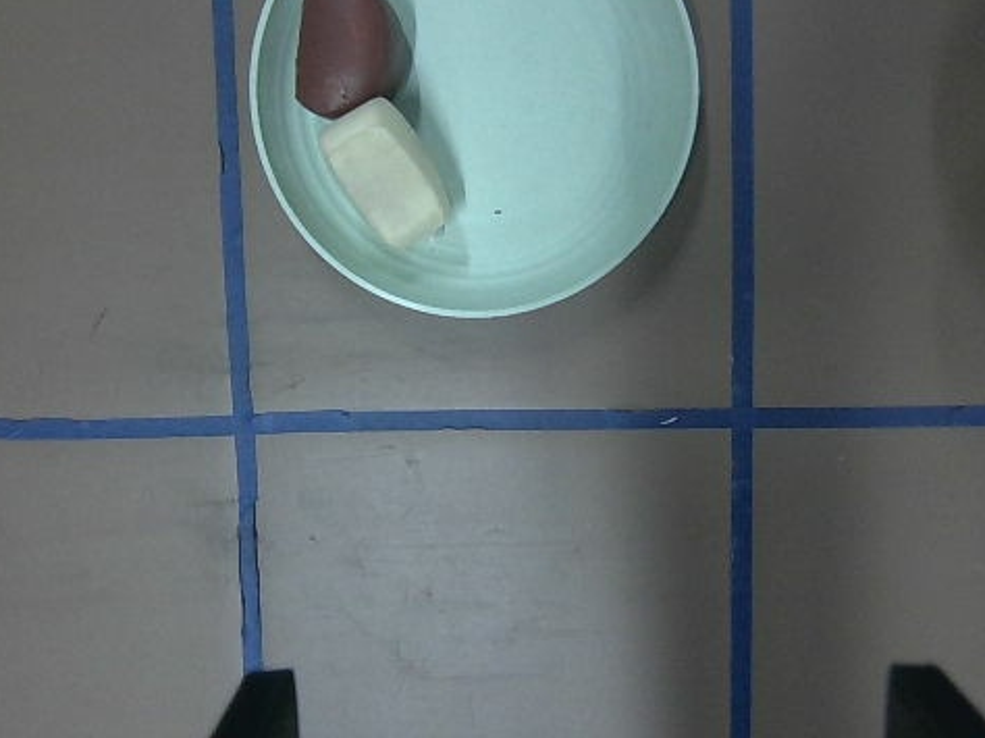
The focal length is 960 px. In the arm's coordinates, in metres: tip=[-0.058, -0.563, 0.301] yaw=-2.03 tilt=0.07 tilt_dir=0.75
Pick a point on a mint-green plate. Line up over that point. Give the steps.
Mint-green plate: pixel (549, 96)
Where the gripper would land: (578, 412)
Offset right in the picture ≈ -0.012 m
Offset up in the picture ≈ 0.148 m
Picture right, in the arm's axes = (cos(yaw), sin(yaw)) = (cos(-2.03), sin(-2.03)) = (-0.443, -0.896)
Picture up, in the arm's axes = (-sin(yaw), cos(yaw)) = (0.896, -0.443)
Move = offset right × picture right + offset up × picture up = -0.012 × (-0.443, -0.896) + 0.148 × (0.896, -0.443) = (0.138, -0.055) m
Target = tip + move = (-0.058, -0.563) + (0.138, -0.055) = (0.080, -0.618) m
Length of the move = √(0.138² + (-0.055)²) = 0.149 m
Lined up to begin with (within 0.02 m)? 0.149 ≥ 0.02, so no
